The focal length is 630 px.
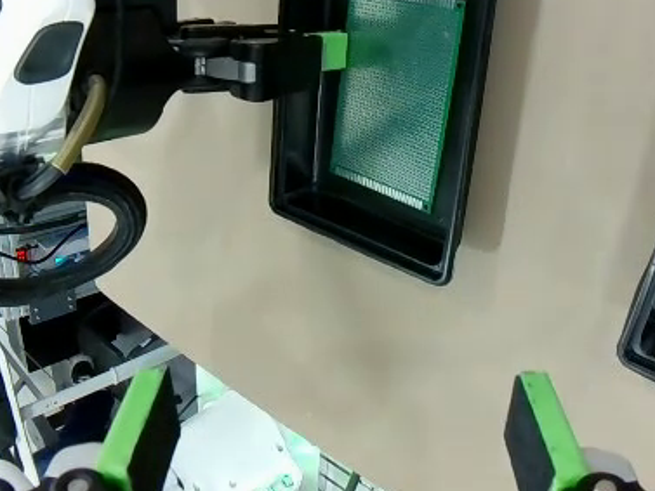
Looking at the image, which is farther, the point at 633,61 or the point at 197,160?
the point at 197,160

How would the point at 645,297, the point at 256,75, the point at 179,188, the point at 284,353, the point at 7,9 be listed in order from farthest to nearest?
1. the point at 179,188
2. the point at 284,353
3. the point at 256,75
4. the point at 645,297
5. the point at 7,9

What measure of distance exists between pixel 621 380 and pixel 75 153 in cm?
28.1

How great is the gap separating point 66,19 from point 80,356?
2722 millimetres

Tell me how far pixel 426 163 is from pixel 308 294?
0.15m

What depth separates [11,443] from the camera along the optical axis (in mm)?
1664

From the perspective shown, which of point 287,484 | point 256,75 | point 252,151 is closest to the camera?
point 256,75

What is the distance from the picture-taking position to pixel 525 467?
0.12 meters

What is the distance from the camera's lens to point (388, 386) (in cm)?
41.2

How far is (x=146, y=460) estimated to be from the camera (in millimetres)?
114

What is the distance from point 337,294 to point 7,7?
0.933 feet

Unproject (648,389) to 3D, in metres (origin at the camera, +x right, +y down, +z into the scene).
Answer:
(0.163, 0.075, 0.283)

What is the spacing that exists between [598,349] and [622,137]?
110 mm

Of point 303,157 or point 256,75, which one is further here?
point 303,157

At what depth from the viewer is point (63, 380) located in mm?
2530

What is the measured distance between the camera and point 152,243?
0.58 metres

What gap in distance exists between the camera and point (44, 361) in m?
2.48

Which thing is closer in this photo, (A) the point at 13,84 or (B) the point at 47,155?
(A) the point at 13,84

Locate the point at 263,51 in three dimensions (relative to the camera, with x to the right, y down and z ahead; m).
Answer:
(-0.030, -0.089, 0.276)

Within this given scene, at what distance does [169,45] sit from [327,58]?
0.308ft

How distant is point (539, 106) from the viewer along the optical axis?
0.29m

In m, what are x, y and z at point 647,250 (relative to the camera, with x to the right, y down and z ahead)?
(0.151, 0.004, 0.268)

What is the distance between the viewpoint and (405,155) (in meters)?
0.35
